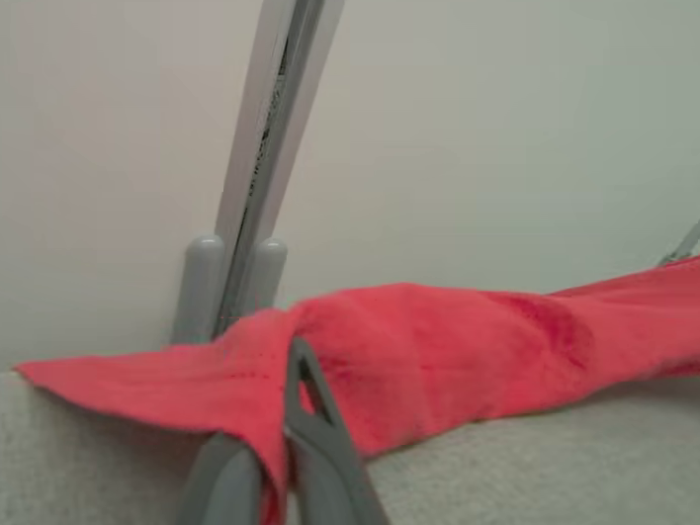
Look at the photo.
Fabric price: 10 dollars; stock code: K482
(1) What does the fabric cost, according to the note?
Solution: The fabric costs 10 dollars.
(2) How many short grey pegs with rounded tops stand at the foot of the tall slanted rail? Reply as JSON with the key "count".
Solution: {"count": 2}
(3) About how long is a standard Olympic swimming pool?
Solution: 50 metres
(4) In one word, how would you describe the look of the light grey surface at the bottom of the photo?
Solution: Speckled
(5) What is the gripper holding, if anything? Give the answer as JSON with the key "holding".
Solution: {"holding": "red cloth"}
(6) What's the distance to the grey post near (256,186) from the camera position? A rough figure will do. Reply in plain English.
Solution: Relative to the camera, the grey post near (256,186) sits at a depth of 49 cm.
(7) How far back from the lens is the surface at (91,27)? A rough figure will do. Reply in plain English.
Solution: The estimated depth of the surface at (91,27) from the camera is 33 cm.
